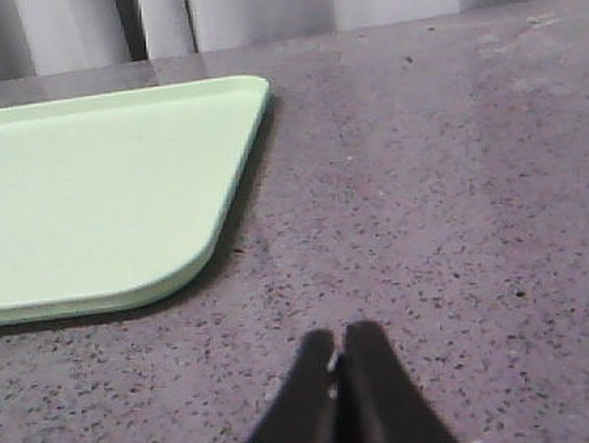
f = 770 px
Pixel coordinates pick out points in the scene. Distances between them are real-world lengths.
* **straight-line distance pixel 74,87 to pixel 102,264:** 34 cm.
* **measured depth of pixel 401,258:** 30 cm.
* **pixel 440,153 z distance from camera:** 38 cm.
* **pixel 74,87 range from camera:** 64 cm.
* **range pixel 13,396 to pixel 269,139:** 22 cm.
* **straight-line distance pixel 440,153 to pixel 440,280:** 12 cm.
* **closer one (pixel 269,139, pixel 440,280):** Pixel 440,280.
